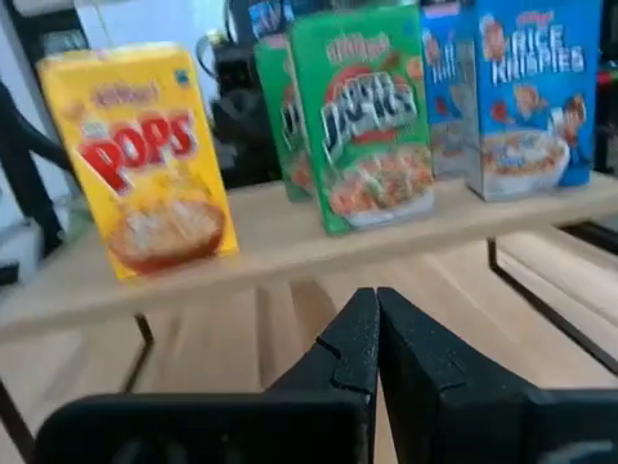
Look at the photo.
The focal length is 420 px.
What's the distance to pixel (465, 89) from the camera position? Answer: 28cm
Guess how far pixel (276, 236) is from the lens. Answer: 29cm
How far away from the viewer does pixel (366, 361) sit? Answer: 7cm
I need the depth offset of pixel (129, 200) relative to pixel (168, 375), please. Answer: -16cm
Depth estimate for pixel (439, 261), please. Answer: 52cm
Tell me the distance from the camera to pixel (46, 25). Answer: 278cm
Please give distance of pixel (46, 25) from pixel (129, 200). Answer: 326cm
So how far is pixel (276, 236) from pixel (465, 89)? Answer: 16cm
